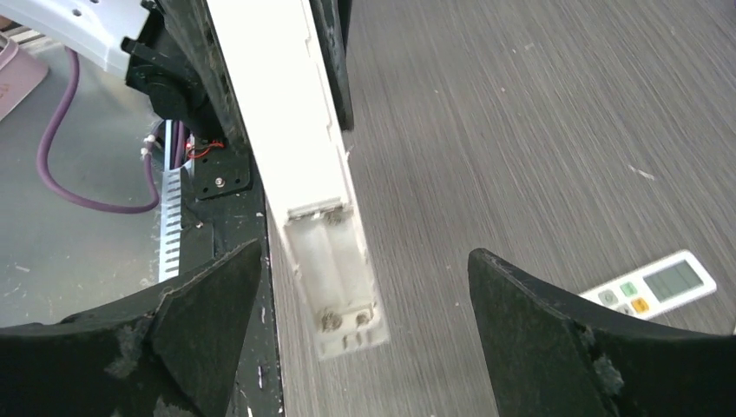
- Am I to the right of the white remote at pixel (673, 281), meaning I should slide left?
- nope
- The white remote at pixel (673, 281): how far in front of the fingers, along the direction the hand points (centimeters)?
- Roughly 6.3 cm.
